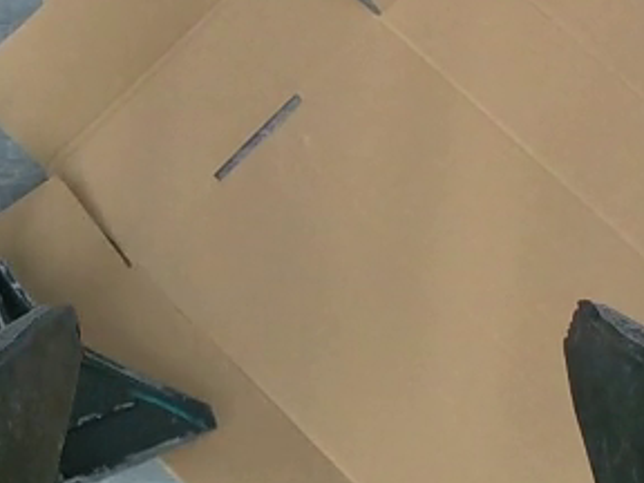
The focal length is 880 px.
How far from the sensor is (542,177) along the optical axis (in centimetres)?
44.1

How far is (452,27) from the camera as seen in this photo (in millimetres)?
454

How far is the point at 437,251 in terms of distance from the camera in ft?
1.436

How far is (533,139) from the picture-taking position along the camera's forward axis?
17.50 inches

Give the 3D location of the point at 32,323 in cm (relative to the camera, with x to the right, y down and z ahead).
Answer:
(-4.5, 1.3, 13.7)

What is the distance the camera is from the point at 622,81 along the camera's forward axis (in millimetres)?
447

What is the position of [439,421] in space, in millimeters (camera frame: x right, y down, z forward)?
(57, 87, 425)

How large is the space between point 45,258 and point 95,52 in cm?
11.0

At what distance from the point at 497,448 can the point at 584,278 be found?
9.4 centimetres

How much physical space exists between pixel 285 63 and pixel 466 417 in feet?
0.658

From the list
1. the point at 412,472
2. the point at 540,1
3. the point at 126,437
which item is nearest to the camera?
the point at 126,437

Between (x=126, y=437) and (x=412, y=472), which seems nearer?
(x=126, y=437)

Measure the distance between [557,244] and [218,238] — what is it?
0.559ft

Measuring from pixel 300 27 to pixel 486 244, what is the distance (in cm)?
14.8

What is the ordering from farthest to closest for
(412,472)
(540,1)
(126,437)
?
(540,1), (412,472), (126,437)

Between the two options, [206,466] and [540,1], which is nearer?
[206,466]

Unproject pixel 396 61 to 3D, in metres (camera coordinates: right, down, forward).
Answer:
(0.039, -0.094, 0.452)

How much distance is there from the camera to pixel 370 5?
0.457 meters

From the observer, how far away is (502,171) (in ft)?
1.452

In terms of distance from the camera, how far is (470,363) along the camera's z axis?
16.89 inches

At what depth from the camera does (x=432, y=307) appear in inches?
17.07

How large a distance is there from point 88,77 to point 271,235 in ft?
0.420

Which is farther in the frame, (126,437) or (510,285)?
(510,285)
